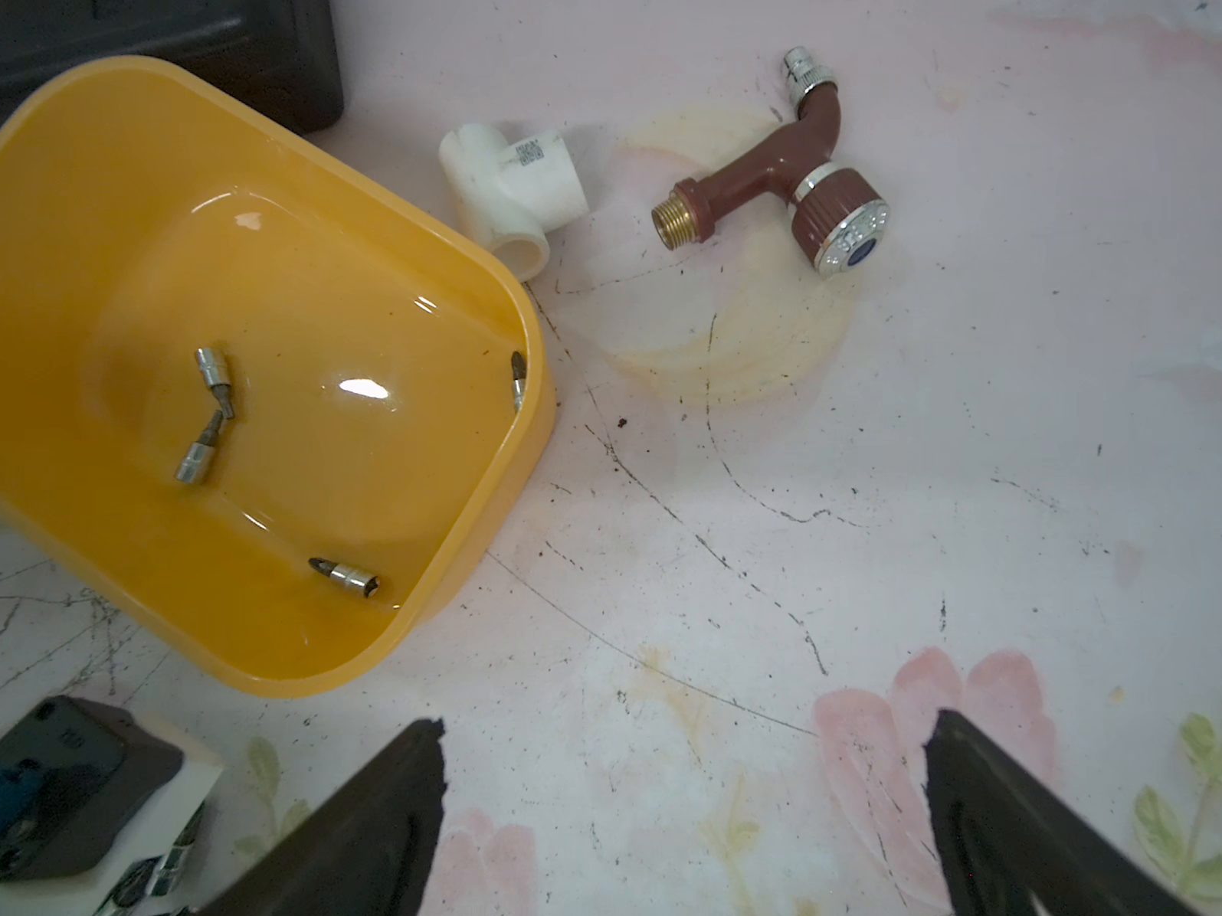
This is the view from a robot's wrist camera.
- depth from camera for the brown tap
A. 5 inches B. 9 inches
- B
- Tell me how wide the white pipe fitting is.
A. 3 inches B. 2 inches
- B
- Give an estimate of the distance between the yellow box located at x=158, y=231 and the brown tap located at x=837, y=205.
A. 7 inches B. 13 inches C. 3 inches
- B
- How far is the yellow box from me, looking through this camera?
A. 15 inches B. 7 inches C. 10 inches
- C
